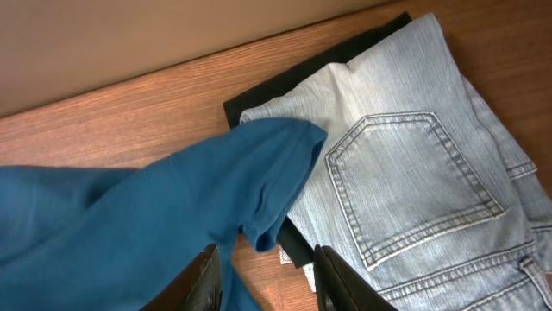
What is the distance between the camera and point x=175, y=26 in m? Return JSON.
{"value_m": 0.281}

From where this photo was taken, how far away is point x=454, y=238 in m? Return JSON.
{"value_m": 0.242}

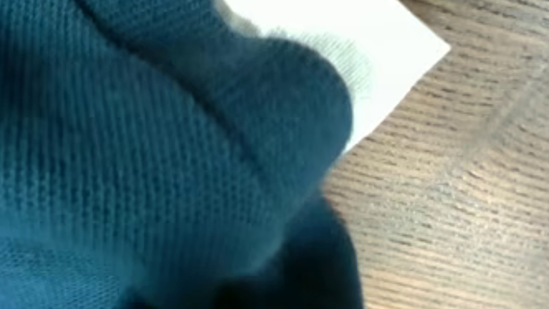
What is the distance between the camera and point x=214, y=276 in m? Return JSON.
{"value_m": 0.089}

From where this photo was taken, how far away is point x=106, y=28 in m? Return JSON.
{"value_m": 0.083}

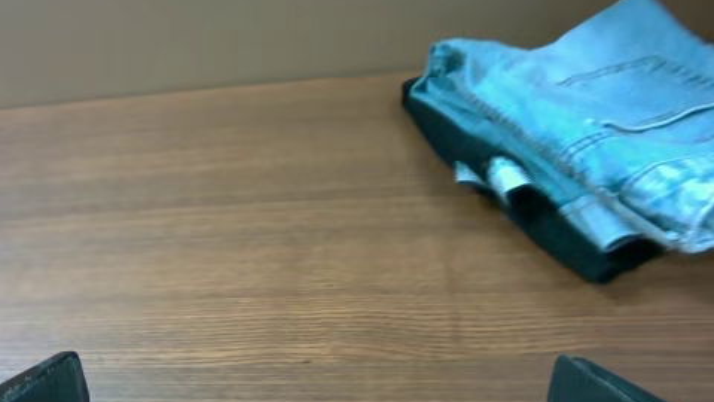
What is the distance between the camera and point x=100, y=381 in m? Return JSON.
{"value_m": 0.270}

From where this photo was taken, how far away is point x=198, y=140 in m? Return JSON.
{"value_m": 0.481}

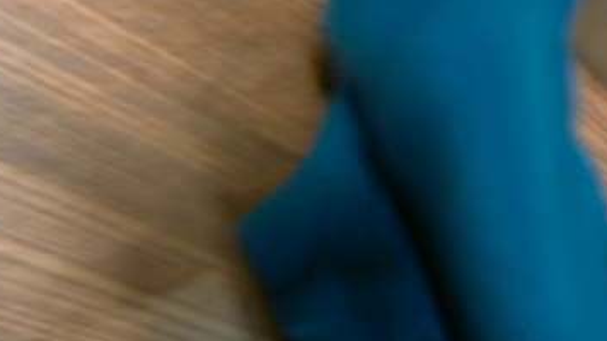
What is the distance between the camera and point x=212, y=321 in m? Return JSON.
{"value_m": 0.123}

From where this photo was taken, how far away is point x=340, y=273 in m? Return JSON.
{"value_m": 0.131}

